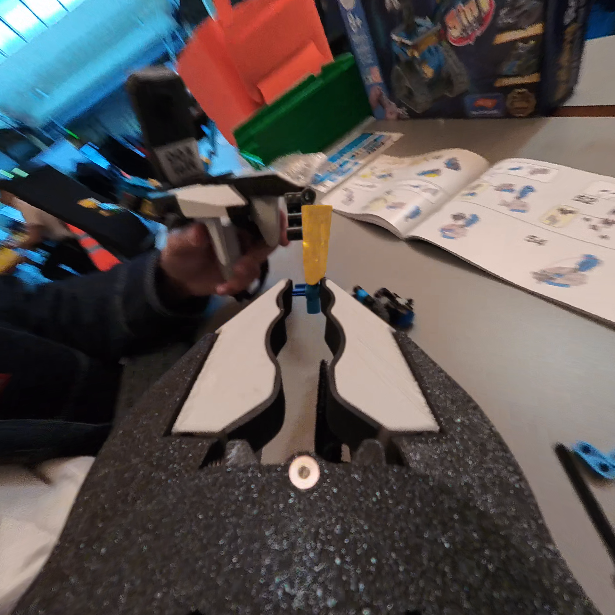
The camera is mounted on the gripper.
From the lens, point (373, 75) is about 45.8cm away.
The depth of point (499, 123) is 33.2cm.
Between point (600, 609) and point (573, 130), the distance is 38.1cm.
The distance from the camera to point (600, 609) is 10.2cm.
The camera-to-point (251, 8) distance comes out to 54.9cm.
